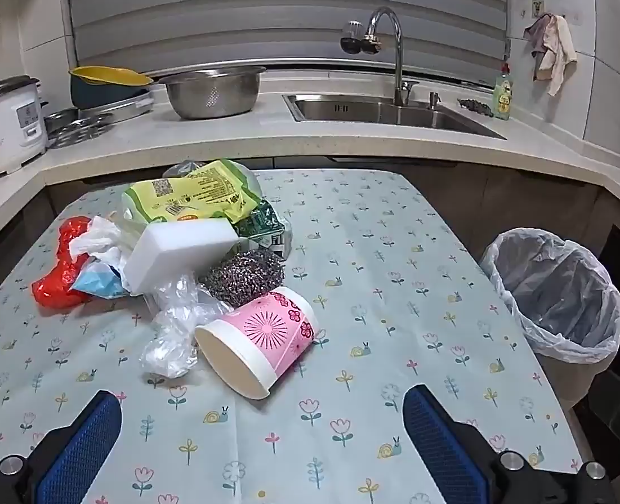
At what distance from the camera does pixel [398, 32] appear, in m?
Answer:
0.916 meters.
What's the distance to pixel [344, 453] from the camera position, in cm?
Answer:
21.8 centimeters.
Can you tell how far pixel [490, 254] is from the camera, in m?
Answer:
0.443 meters.
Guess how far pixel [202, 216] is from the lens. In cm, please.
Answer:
32.9 centimeters.
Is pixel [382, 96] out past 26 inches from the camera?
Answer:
Yes.
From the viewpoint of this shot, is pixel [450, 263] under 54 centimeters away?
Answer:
Yes.
